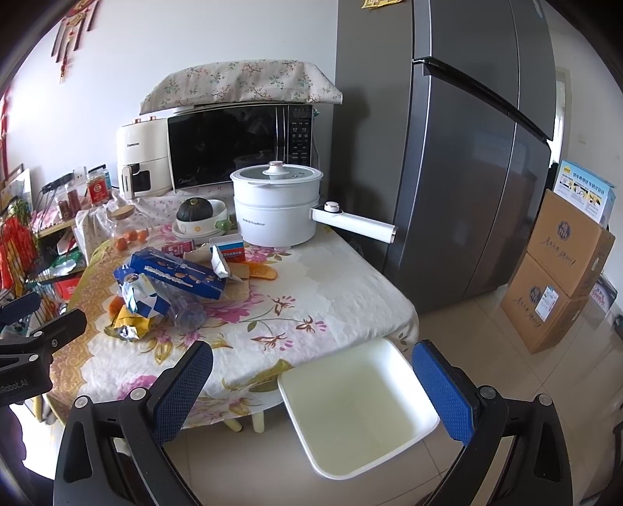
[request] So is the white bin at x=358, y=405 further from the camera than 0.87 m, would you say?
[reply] no
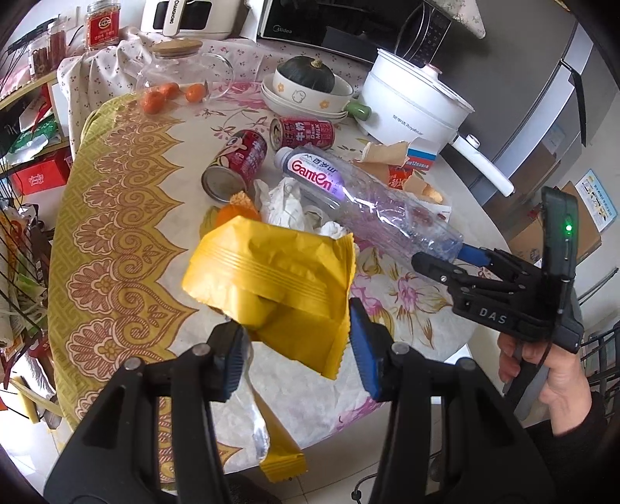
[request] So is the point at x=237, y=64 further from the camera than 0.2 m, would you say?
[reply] yes
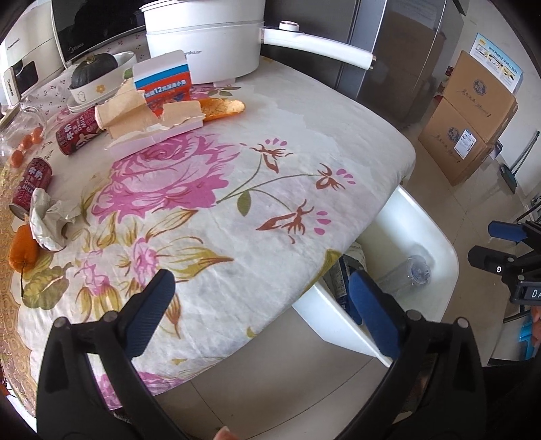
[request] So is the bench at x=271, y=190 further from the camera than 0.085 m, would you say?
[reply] yes
